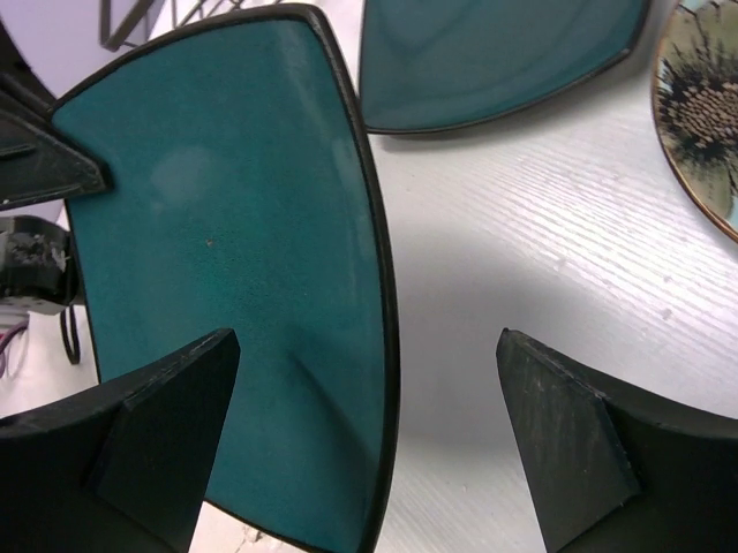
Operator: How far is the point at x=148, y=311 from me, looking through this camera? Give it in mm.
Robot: 198 millimetres
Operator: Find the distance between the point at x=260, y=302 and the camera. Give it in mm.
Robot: 155 millimetres
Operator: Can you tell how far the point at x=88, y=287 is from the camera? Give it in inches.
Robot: 8.9 inches
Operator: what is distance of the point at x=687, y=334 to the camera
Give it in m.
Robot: 0.195 metres
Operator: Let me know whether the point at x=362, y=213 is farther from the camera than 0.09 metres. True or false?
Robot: true
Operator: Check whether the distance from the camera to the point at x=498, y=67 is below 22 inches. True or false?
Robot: true
